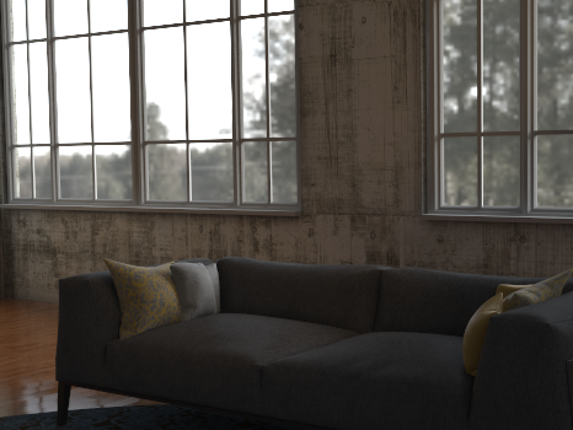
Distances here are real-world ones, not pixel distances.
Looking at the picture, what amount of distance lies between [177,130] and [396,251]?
2.52 metres

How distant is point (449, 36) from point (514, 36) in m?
0.53

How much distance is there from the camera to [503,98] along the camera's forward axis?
7.89 m

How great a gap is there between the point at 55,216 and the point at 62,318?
512cm

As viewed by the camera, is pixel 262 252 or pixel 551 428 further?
pixel 262 252

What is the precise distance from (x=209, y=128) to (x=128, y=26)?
1.33m

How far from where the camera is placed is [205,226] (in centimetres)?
958

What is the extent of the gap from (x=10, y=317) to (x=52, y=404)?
368 centimetres

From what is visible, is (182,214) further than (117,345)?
Yes

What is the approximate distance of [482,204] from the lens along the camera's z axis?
8.03m

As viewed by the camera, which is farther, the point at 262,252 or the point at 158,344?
the point at 262,252

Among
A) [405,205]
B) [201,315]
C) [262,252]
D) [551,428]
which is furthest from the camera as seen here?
[262,252]

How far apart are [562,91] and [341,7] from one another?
1.95 m

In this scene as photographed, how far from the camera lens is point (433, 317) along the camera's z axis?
533 cm

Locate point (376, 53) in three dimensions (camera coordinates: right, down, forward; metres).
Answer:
(0.70, -1.25, 8.43)

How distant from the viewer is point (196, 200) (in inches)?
383

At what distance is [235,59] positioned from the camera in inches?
367

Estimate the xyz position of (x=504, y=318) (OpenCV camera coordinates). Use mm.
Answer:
(840, 400, 4183)

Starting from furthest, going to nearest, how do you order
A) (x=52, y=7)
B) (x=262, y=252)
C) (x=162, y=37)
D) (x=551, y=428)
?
1. (x=52, y=7)
2. (x=162, y=37)
3. (x=262, y=252)
4. (x=551, y=428)

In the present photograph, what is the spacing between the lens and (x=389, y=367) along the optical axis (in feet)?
15.3

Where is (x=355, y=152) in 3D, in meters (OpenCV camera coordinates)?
(0.55, -0.49, 8.59)

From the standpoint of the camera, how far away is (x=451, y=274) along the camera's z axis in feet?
18.0

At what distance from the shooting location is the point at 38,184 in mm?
10997
